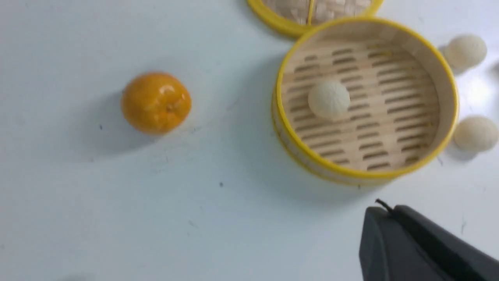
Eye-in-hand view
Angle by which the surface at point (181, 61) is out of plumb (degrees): 90°
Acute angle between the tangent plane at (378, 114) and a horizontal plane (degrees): 6°
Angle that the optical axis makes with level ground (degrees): 72°
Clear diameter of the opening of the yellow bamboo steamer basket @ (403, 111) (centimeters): 20.0 centimeters
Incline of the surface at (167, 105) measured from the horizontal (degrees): 46°
